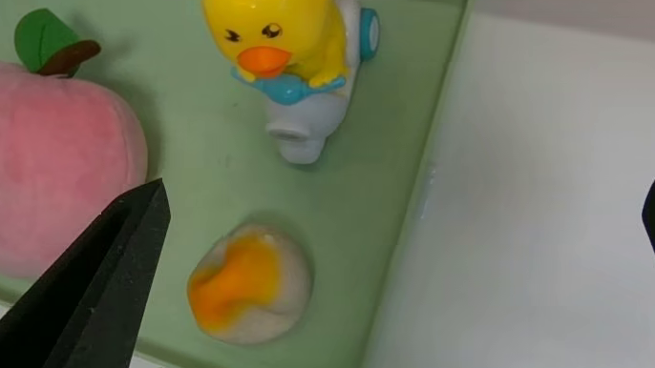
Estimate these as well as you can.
### Point x=61, y=153 and the green leaf at x=44, y=38: distance in inches?
About 3.4 inches.

### Point x=100, y=186 and point x=346, y=303: distance in inches?
About 5.3 inches.

### Point x=64, y=58 and point x=311, y=151: distance in inches?
About 5.3 inches.

### Point x=217, y=69 and point x=450, y=357: distance in inches?
About 8.2 inches.

### How far away from the viewer does the green leaf at x=44, y=38 sit in inches?
About 13.5 inches.

### point x=100, y=186 further than 17 inches from cam
Answer yes or no.
No.

### Quick one: depth of point x=61, y=153 in inches?
About 11.5 inches.

### How far does point x=311, y=151 lie from the point of view of this shot in inches?
About 12.7 inches.

